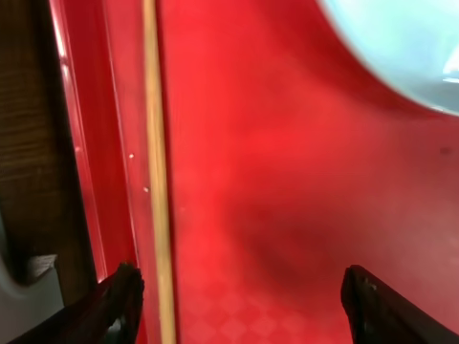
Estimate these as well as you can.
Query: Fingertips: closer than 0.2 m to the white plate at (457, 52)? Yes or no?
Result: yes
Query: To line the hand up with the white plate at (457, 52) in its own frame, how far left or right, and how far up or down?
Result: right: 0.097 m, up: 0.060 m
